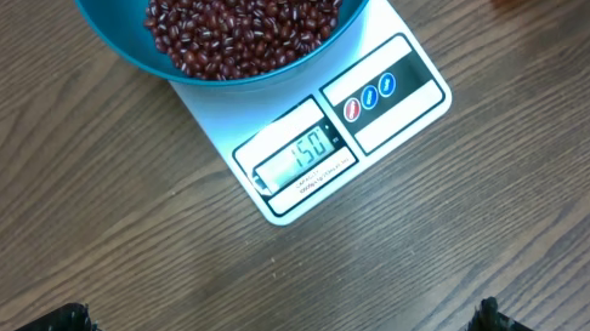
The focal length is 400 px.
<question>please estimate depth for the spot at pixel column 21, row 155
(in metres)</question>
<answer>0.296 metres</answer>
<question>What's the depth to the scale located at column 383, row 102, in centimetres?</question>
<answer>27.0 centimetres</answer>
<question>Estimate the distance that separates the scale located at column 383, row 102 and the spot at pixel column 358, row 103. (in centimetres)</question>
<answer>1.6 centimetres</answer>
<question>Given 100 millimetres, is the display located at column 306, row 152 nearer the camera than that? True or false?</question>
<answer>False</answer>
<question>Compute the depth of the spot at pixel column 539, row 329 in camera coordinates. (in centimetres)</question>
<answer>26.6 centimetres</answer>
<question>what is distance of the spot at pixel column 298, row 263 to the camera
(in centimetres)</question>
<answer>27.7 centimetres</answer>
